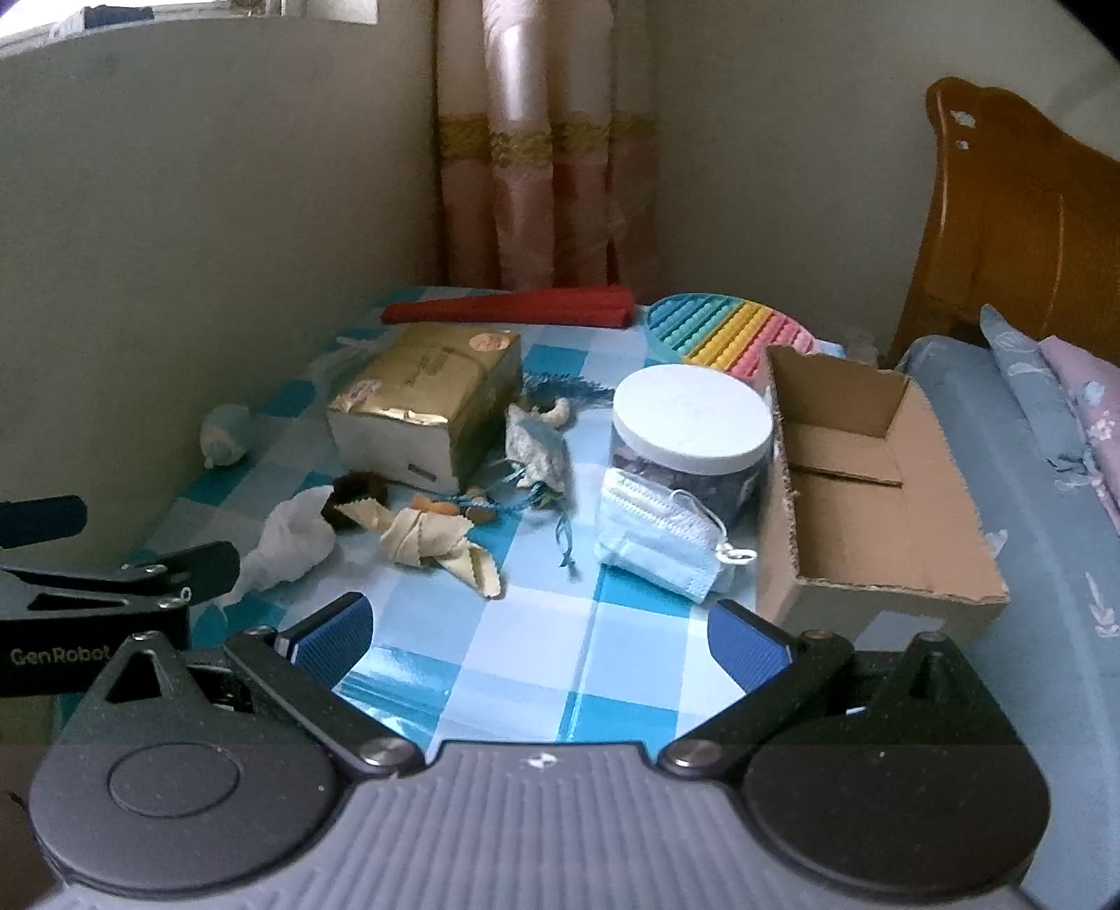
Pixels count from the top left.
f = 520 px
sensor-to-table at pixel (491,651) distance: 25cm
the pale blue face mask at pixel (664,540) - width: 7cm
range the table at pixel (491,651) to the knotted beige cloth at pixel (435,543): 7cm
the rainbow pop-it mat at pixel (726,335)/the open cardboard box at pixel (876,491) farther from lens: the rainbow pop-it mat
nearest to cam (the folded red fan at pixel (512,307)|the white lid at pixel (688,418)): the white lid
